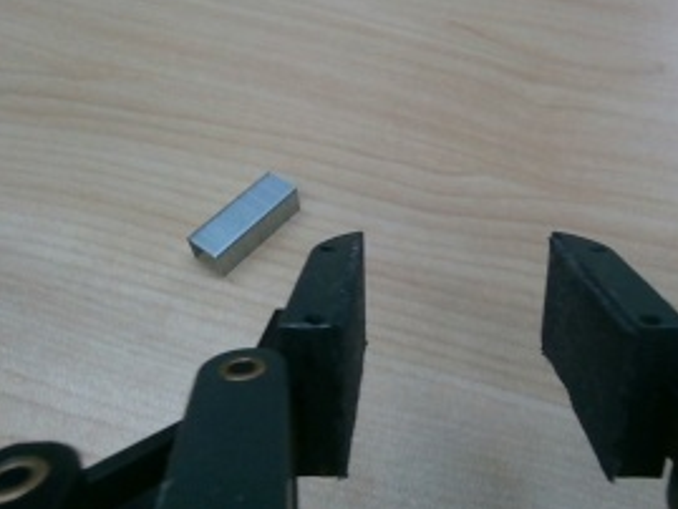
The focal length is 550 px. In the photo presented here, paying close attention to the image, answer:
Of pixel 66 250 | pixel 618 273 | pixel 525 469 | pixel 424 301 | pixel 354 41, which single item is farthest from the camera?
pixel 354 41

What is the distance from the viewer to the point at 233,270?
171mm

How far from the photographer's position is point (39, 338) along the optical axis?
163 millimetres

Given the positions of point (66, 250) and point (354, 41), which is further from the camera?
point (354, 41)

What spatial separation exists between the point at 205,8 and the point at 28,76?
8.1 centimetres

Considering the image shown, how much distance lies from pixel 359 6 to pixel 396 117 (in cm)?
8.5

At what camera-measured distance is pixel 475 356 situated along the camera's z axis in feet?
0.487

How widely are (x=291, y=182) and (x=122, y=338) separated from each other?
72mm

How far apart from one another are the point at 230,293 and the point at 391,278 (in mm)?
48

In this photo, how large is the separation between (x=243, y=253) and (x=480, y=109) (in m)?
0.108

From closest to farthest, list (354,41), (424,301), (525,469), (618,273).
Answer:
1. (618,273)
2. (525,469)
3. (424,301)
4. (354,41)

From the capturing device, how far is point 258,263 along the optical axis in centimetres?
17.3

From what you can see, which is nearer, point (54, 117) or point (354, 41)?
point (54, 117)

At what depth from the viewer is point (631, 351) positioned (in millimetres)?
66

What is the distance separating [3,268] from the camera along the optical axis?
0.585 feet

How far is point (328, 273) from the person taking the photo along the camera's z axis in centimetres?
8.8

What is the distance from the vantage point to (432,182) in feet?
0.617

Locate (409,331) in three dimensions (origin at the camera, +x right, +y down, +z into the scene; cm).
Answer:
(2.0, 2.2, 15.5)

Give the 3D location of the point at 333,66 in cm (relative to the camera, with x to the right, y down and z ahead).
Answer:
(-0.2, -7.9, 23.2)

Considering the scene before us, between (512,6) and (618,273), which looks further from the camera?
(512,6)

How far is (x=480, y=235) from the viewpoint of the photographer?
6.81 inches

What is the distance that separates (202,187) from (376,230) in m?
0.062

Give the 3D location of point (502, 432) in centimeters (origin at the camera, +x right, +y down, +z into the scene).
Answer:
(4.2, 4.5, 13.5)
